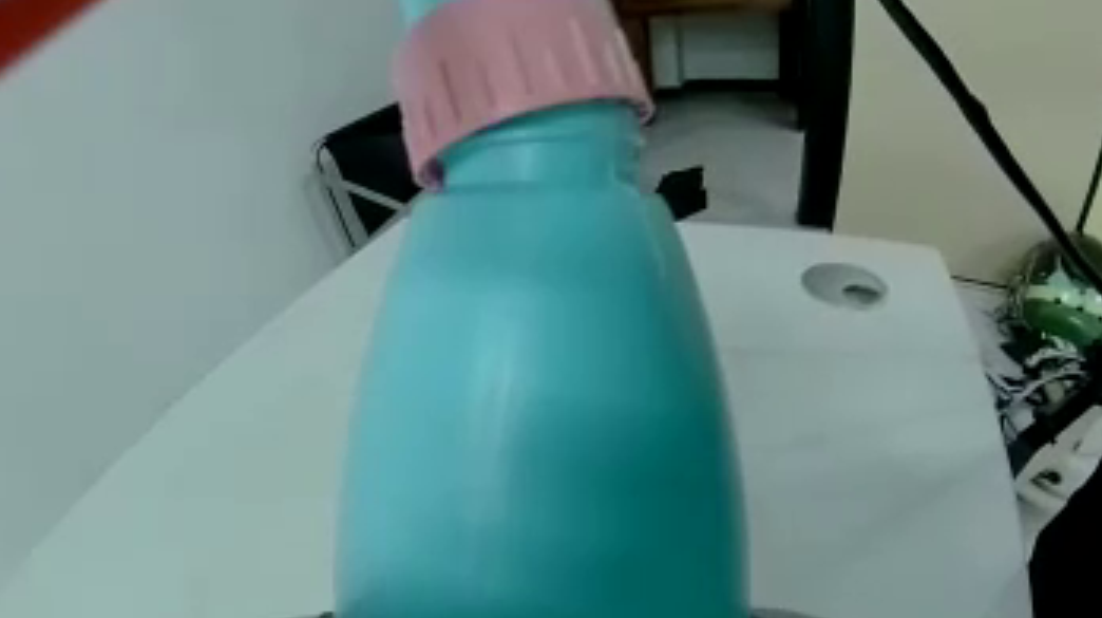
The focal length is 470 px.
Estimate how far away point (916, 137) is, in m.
1.192
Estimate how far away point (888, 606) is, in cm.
16.5
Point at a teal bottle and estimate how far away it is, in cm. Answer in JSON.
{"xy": [543, 578], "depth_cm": 5.4}
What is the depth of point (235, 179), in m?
0.984
